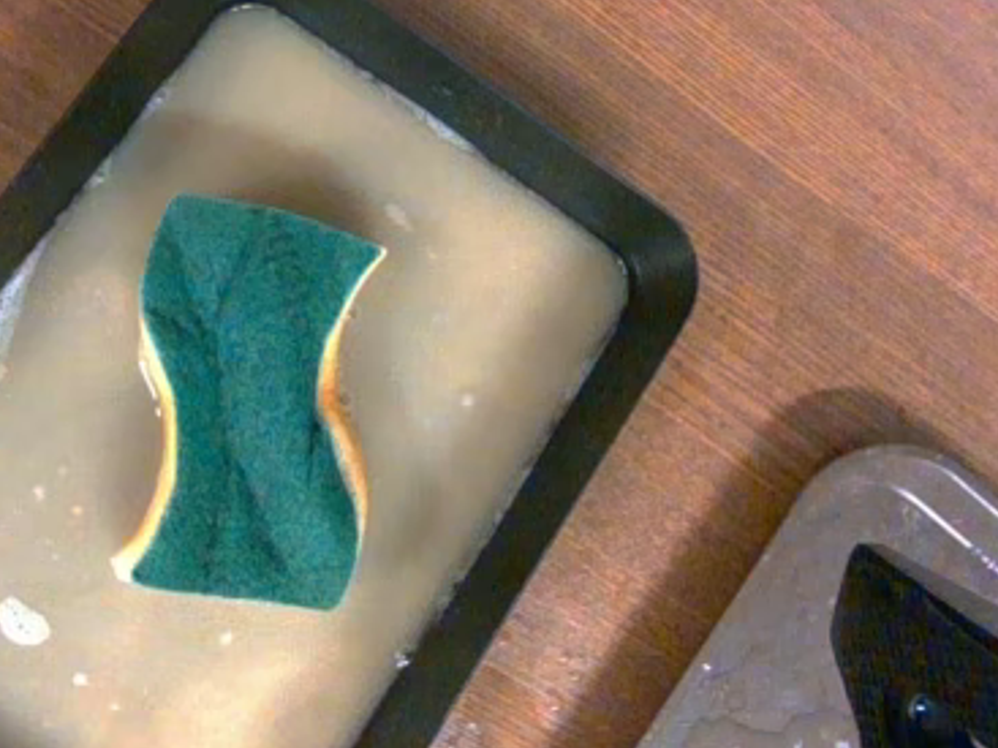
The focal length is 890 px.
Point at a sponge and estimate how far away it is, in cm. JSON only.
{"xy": [256, 273], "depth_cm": 26.1}
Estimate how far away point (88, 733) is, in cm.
26.7
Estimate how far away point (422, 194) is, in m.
0.303
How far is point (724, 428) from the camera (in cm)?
31.8
